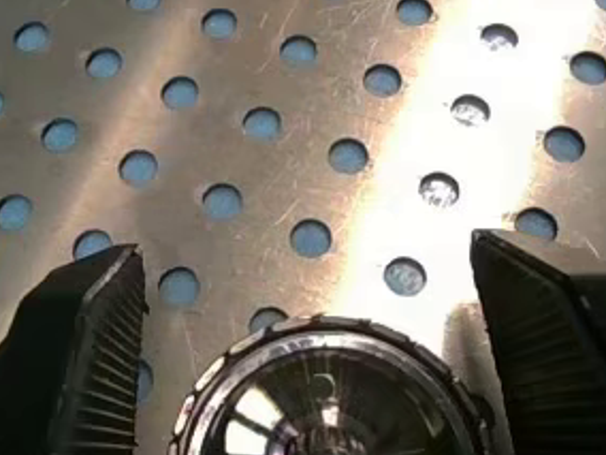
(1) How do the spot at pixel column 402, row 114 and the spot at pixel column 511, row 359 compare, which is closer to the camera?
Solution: spot at pixel column 511, row 359
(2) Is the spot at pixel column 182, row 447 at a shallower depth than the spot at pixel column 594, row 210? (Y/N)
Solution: Y
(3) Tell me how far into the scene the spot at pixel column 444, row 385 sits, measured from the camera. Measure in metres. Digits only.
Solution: 0.104
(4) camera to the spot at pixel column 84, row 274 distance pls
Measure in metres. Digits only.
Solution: 0.107
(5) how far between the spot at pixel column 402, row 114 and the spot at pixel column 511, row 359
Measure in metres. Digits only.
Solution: 0.044
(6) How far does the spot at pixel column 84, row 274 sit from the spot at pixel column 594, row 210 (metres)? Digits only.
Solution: 0.075
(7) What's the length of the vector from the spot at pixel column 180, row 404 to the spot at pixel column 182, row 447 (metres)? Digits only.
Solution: 0.019
